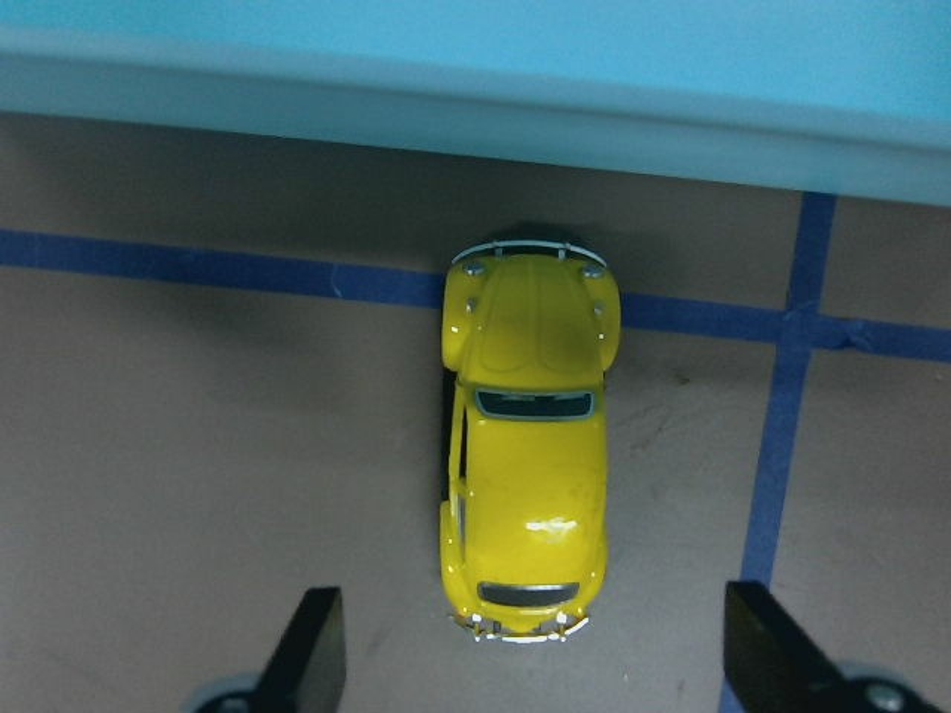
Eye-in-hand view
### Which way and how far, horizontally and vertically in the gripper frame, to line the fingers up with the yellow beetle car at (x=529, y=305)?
0.001 m to the right and 0.070 m up

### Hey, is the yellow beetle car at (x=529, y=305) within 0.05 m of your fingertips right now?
No

